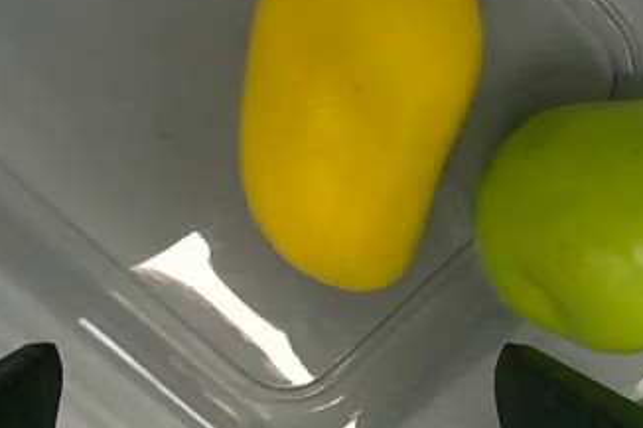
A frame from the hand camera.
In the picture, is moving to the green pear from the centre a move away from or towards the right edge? towards
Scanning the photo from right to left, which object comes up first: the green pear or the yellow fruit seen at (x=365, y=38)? the green pear
